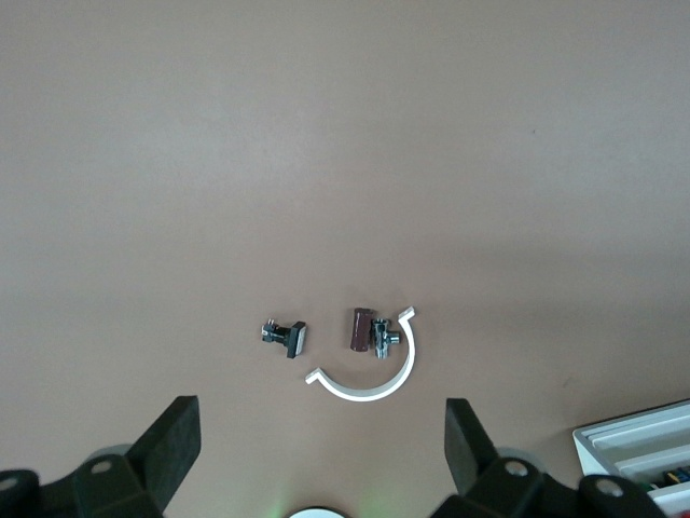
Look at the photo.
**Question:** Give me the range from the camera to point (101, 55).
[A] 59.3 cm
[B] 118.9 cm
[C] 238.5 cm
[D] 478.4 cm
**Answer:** A

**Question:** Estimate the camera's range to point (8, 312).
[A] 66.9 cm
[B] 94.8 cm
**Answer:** A

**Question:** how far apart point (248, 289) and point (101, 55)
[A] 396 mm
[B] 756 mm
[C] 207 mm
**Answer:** A

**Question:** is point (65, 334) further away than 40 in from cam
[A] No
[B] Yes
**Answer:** A

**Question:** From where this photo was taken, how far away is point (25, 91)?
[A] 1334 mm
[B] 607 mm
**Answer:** B

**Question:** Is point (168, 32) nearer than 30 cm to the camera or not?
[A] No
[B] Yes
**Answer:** A

